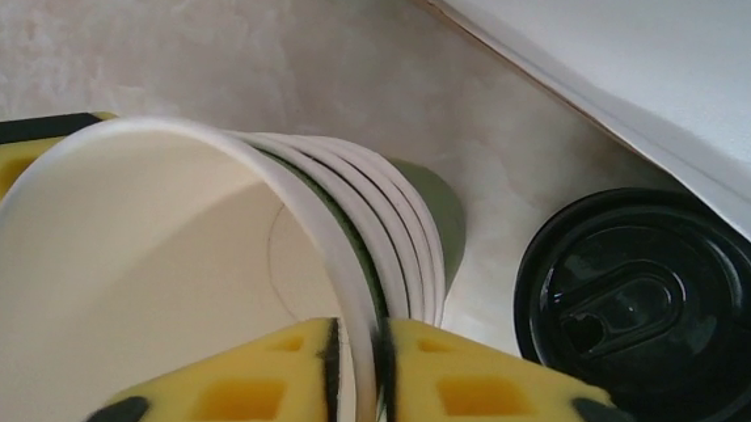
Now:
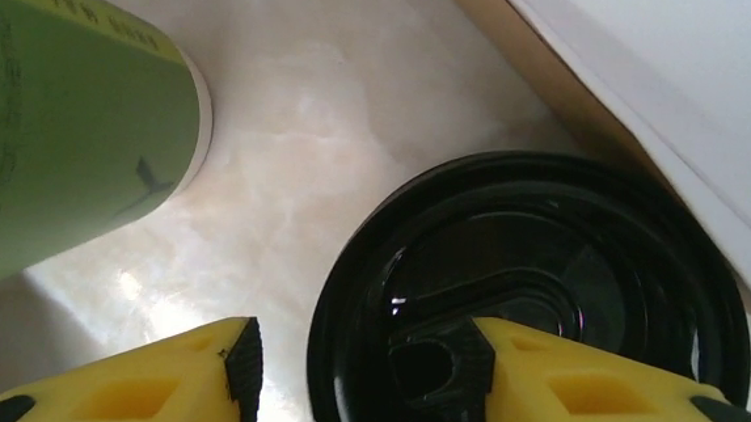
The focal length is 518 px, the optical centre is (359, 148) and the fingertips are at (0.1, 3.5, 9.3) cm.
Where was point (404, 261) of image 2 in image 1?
[557, 270]
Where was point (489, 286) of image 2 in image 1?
[614, 275]
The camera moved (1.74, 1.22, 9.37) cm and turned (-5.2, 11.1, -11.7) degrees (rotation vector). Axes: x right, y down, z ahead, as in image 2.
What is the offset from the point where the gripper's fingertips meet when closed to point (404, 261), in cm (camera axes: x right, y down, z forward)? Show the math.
Same point in image 1: (557, 270)
Lens distortion: small, but the shift is too small to rely on once the turn is undone
Depth by eye ≈ 11.7 cm
Right of the camera = (x - centre x) × depth / focal length = (404 - 359) × 11.7 / 518 = 1.0 cm
Down from the camera = (y - centre y) × depth / focal length = (261 - 148) × 11.7 / 518 = 2.6 cm
From the fingertips = (right, down, depth) - fingertips = (1.0, 2.6, 11.7) - (0.1, 3.5, 9.3) = (0.9, -0.9, 2.4) cm
If I closed now, would that point be between the fingertips? no
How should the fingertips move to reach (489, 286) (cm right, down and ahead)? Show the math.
Same point in image 1: (614, 275)
Lens distortion: small
Without the rotation = (614, 275) rotated by (5.2, -11.1, 11.7) degrees = (473, 255)
Disparity in y = 255 - 286 = -31 px
Pixels from centre = 255 - 148 = 107 px
Depth = (focal length × move down - pixels from centre × move ahead) / disparity = (518 × 1.22 - 107 × 9.37) / (-31) = (631.96 - 1002.59) / (-31) = -370.63 / (-31) = 12.0 cm
Right of the camera = (x - centre x) × depth / focal length = (489 - 359) × 12.0 / 518 = 3.0 cm
Down from the camera = (y - centre y) × depth / focal length = (286 - 148) × 12.0 / 518 = 3.2 cm
From the fingertips = (right, down, depth) - fingertips = (3.0, 3.2, 12.0) - (0.1, 3.5, 9.3) = (2.9, -0.3, 2.7) cm
If I closed now, would that point be between the fingertips? no
